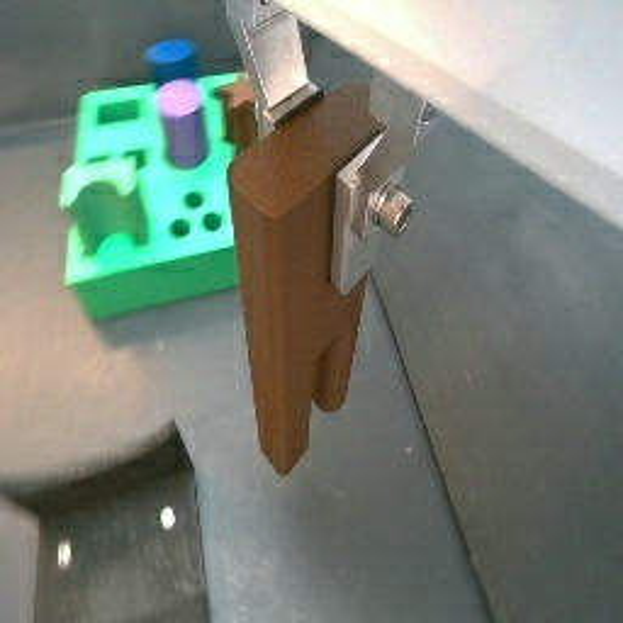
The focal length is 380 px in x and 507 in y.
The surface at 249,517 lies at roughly 311 millimetres from the camera.
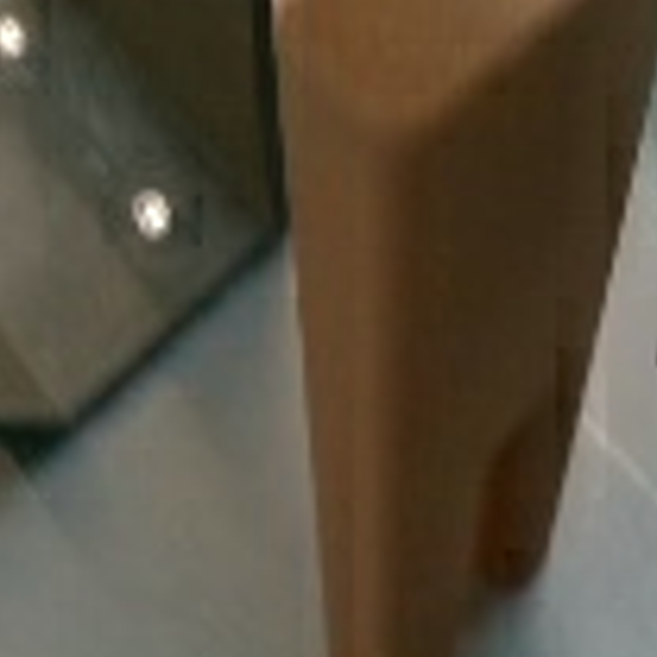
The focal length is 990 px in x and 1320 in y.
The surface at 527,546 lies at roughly 228 millimetres from the camera.
